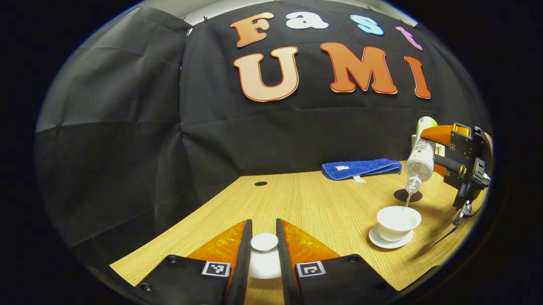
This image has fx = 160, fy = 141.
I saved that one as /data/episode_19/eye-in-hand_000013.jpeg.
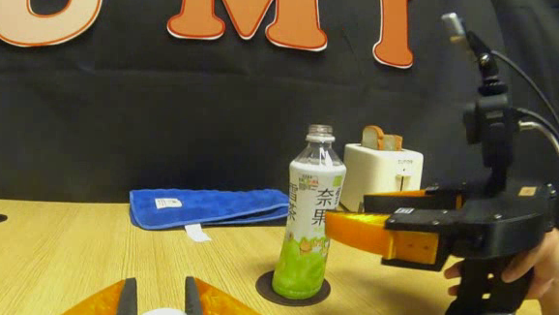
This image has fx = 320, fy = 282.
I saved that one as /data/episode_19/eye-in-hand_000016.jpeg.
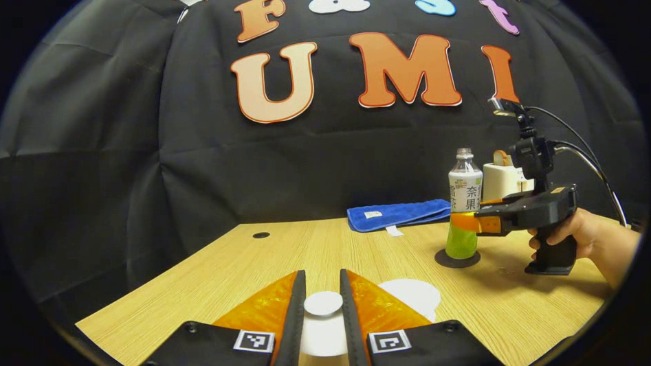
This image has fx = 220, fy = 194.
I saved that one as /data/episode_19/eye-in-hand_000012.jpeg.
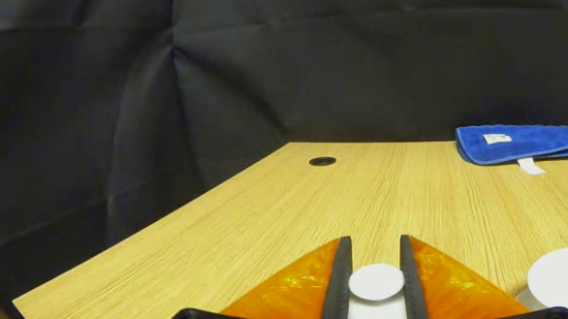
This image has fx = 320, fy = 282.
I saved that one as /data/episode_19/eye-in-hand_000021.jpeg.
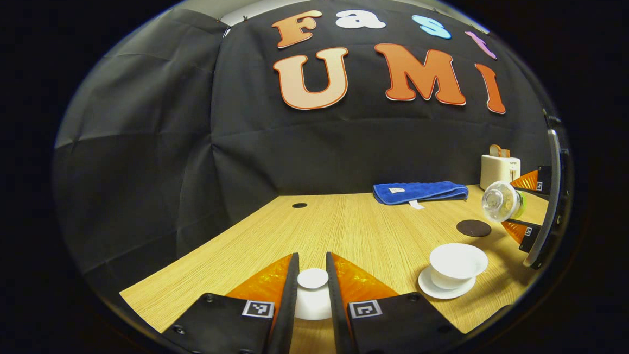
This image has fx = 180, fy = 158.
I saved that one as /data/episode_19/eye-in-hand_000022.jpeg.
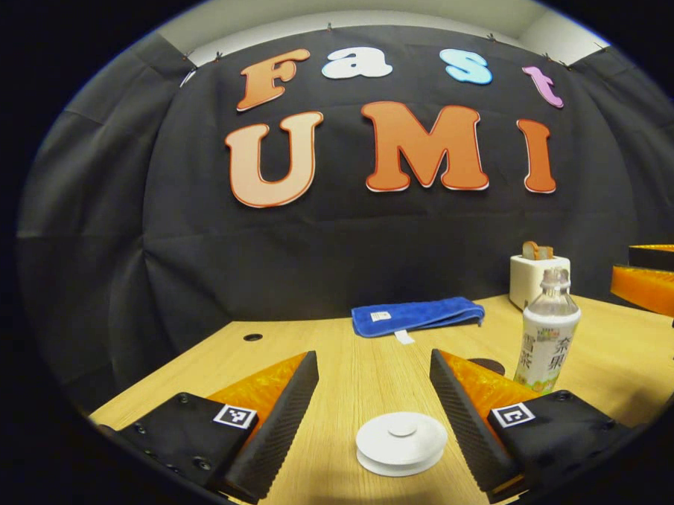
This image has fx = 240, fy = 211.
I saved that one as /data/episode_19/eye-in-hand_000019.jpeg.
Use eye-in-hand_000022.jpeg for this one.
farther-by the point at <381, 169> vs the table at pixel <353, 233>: 266 millimetres
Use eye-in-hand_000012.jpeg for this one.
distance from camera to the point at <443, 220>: 589 millimetres
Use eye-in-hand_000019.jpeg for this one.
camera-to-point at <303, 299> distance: 711 millimetres
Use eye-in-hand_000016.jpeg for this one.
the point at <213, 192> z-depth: 660 millimetres
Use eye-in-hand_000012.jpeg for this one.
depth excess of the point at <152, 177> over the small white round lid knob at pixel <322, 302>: 501 millimetres
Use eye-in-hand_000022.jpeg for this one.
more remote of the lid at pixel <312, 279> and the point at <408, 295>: the lid at pixel <312, 279>
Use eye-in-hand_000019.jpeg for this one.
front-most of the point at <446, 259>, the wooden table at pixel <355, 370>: the wooden table at pixel <355, 370>
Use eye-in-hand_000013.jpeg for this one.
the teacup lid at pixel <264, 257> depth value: 88 millimetres
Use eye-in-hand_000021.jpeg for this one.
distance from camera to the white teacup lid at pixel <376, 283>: 112 millimetres
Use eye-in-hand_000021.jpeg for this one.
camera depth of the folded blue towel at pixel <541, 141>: 450 millimetres
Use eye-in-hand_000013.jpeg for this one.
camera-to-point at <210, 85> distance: 686 millimetres
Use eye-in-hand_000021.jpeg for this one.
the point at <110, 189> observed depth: 589 millimetres
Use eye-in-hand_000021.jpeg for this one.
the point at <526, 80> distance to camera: 477 millimetres
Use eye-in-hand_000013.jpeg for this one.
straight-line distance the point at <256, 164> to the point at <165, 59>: 822 millimetres
